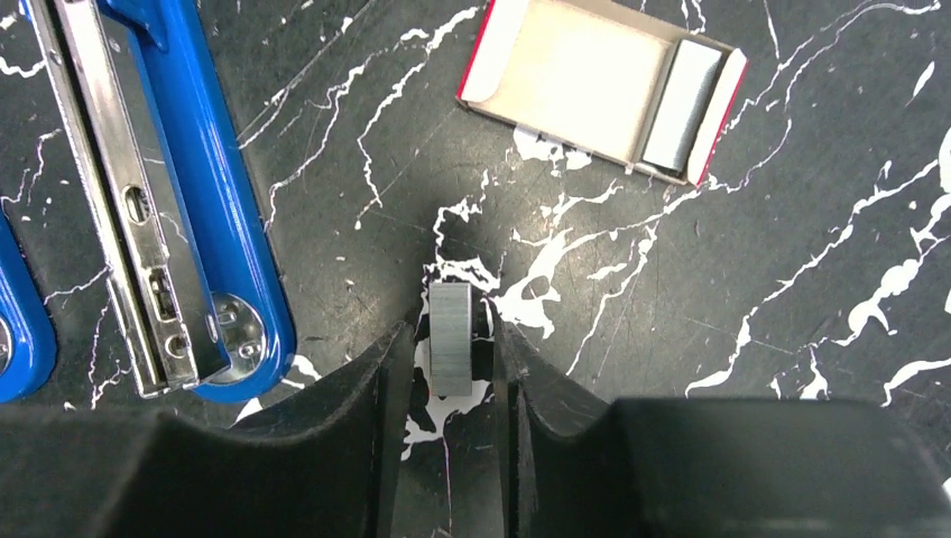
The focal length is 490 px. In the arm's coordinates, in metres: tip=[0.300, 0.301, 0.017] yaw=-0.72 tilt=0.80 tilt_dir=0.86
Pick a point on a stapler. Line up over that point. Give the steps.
Stapler: at (200, 302)
Spot straight below the gripper: (450, 331)
Gap right in the picture: about -0.064 m
Gap up in the picture: about 0.011 m
Picture right, in the arm's axes = (cos(yaw), sin(yaw)) = (cos(-0.72), sin(-0.72)) = (0.752, -0.659)
Picture up, in the arm's axes = (-sin(yaw), cos(yaw)) = (0.659, 0.752)
Move = gap right * picture right + gap up * picture up = -0.064 * (0.752, -0.659) + 0.011 * (0.659, 0.752) = (-0.041, 0.050) m
Target = tip + move = (0.300, 0.301) + (-0.041, 0.050) = (0.259, 0.351) m
Distance to move = sqrt((-0.041)^2 + 0.050^2) = 0.065 m
Already lined up (within 0.02 m)? 0.065 >= 0.02, so no
